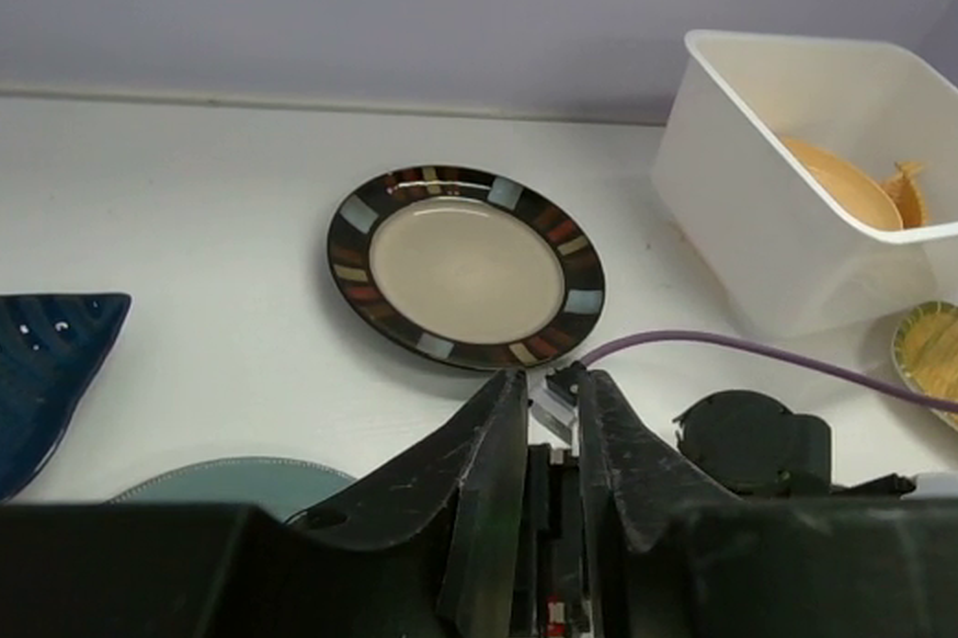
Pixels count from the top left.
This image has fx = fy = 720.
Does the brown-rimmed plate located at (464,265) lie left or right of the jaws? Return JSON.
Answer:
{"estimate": "left"}
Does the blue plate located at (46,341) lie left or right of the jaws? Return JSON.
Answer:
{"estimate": "left"}
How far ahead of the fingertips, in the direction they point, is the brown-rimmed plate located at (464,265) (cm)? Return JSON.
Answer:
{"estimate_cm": 30.8}
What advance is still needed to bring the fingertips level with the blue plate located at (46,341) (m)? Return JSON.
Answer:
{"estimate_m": 0.159}
